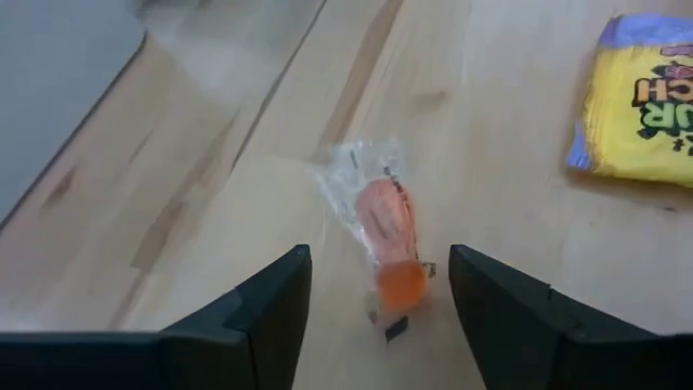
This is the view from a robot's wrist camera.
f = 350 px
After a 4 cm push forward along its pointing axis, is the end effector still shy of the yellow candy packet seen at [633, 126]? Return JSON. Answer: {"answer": false}
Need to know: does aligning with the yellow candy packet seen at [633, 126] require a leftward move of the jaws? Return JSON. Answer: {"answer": false}
